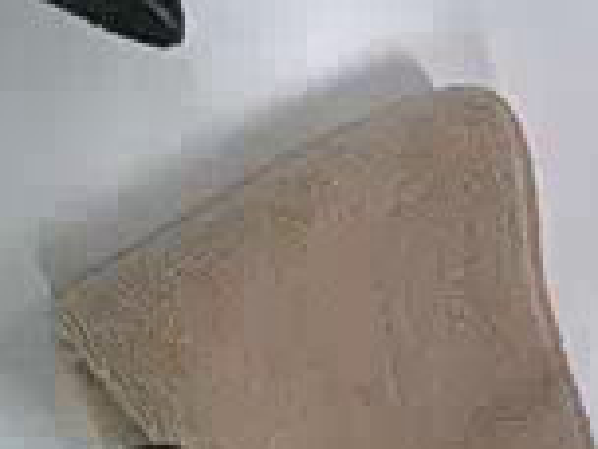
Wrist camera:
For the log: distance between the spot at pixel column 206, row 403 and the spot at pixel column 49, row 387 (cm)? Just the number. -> 5.3
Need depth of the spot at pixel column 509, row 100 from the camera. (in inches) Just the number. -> 15.6
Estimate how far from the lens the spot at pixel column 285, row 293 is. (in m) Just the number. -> 0.330
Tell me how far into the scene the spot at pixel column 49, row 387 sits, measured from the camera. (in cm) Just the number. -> 30.1
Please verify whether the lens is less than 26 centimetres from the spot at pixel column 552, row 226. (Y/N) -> N
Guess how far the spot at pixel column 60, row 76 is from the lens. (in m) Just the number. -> 0.270
